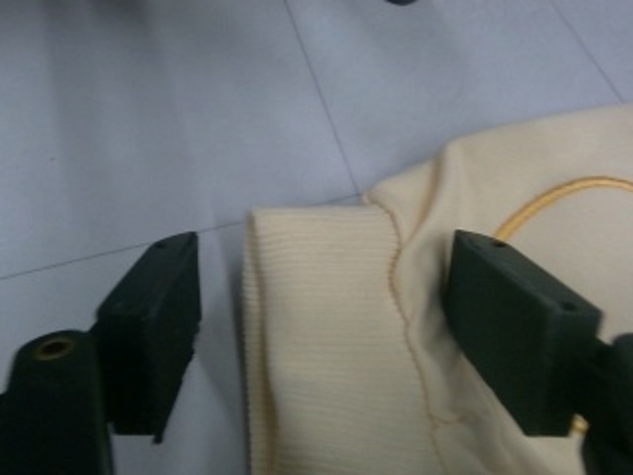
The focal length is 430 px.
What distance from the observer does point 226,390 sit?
4.02 inches

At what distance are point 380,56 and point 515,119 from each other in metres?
0.047

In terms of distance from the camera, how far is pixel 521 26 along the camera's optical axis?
15.5cm

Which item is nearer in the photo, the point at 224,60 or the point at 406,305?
the point at 406,305

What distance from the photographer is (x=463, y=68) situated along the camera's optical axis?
5.74 inches

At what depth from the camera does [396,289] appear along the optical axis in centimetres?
9.5

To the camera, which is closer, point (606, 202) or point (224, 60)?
point (606, 202)

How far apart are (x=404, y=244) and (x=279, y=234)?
0.096 feet

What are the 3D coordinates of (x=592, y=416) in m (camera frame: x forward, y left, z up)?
(0.064, -0.039, -0.026)

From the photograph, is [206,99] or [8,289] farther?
[206,99]

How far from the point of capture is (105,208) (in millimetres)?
117

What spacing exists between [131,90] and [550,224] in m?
0.128

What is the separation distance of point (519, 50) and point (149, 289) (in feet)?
0.476

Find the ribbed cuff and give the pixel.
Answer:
(315, 327)

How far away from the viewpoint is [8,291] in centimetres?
10.6

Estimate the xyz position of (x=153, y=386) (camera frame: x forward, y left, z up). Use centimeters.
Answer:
(6.4, 2.5, -2.3)

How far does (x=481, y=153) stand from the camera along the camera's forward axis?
0.397 ft

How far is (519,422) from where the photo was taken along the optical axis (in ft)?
0.234
